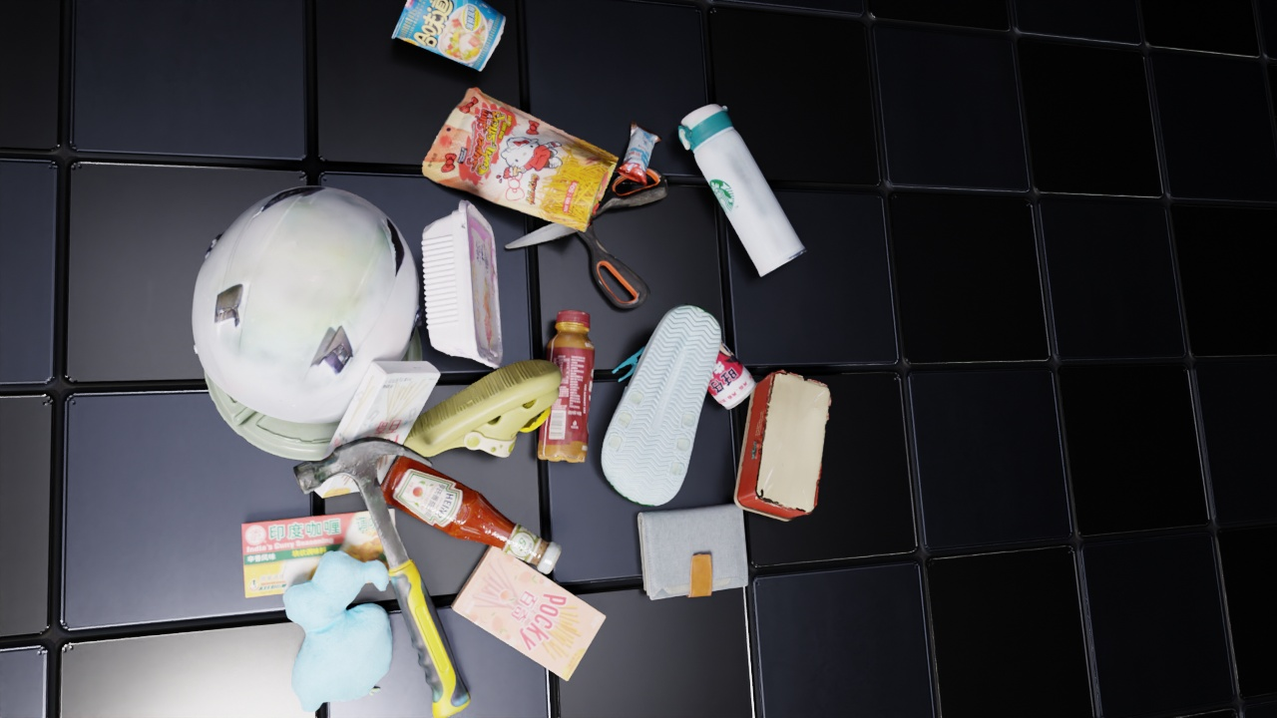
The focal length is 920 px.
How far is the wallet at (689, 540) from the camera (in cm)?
109.6
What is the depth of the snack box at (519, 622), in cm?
103.5
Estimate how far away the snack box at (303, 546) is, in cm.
98.0
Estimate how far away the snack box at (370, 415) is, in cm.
95.6
